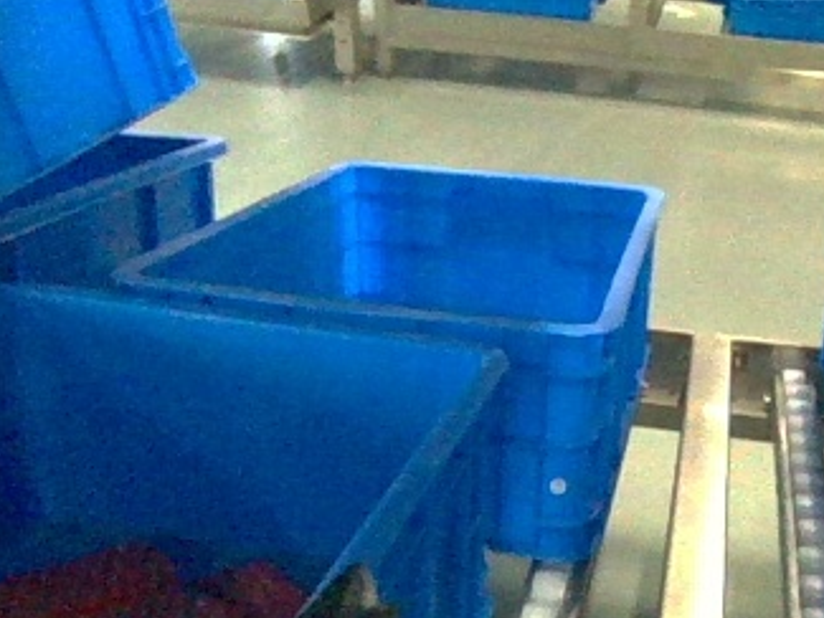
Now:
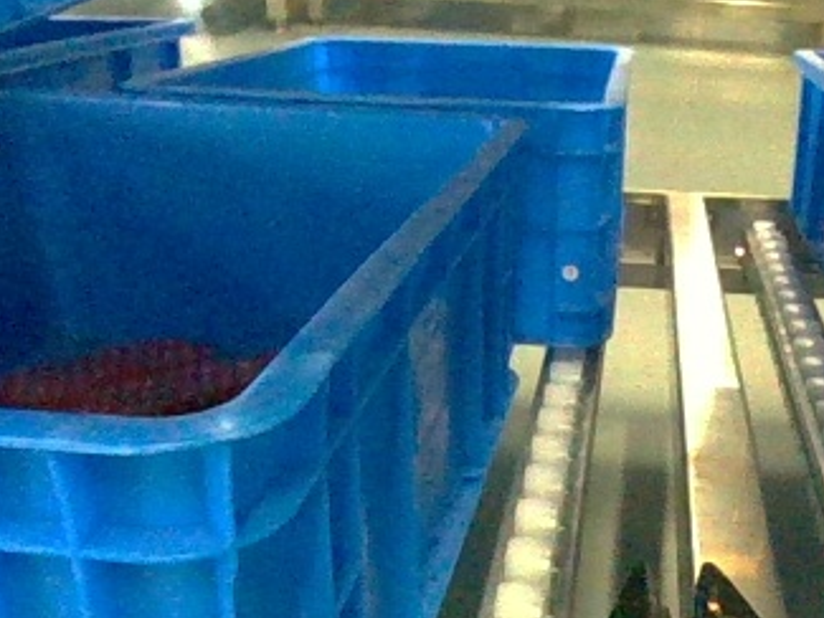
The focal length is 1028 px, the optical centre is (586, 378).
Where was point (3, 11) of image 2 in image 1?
[22, 169]
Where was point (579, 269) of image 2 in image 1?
[568, 483]
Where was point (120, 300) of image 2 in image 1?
[102, 492]
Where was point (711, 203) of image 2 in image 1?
[739, 347]
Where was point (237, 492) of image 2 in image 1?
out of view
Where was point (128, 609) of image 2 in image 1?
out of view
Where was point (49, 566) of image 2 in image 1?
out of view
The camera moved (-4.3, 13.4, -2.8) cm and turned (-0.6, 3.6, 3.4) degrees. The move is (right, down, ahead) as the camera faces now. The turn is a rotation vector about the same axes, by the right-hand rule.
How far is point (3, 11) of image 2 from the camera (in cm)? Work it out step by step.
In image 1: (22, 169)
Lens distortion: small
With the camera's turn undone = (22, 169) rotated by (0.6, -3.6, -3.4) degrees = (-79, 187)
Shift in y = 187 - 11 = 176 px
Pixels from centre = 187 - 378 = -191 px
Depth = (focal length * move down - pixels from centre * move ahead) / shift = (1028 * 13.4 - (-191) * (-2.8)) / 176 = (13775.2 - 534.8) / 176 = 13240.4 / 176 = 75.2 cm
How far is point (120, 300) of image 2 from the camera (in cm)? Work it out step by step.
In image 1: (102, 492)
Lens distortion: small
With the camera's turn undone = (102, 492) rotated by (0.6, -3.6, -3.4) degrees = (29, 516)
Shift in y = 516 - 300 = 216 px
Pixels from centre = 516 - 378 = 138 px
Depth = (focal length * move down - pixels from centre * move ahead) / shift = (1028 * 13.4 - 138 * (-2.8)) / 216 = (13775.2 - (-386.4)) / 216 = 14161.6 / 216 = 65.6 cm
